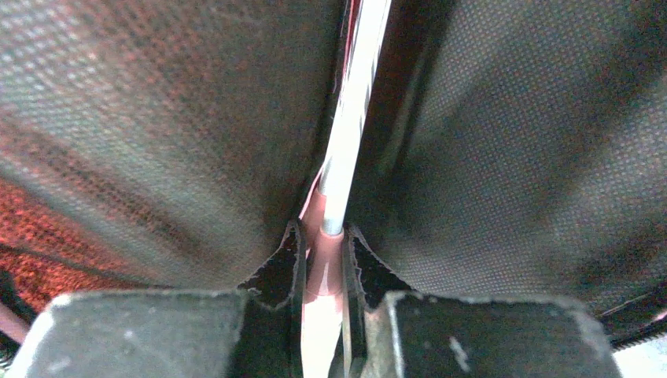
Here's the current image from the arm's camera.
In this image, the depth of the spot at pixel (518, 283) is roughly 12.9 centimeters.
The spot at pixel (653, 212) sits 9.8 centimeters from the camera.
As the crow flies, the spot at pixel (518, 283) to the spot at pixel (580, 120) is 6.2 centimeters.
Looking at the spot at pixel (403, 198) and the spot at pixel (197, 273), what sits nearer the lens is the spot at pixel (197, 273).
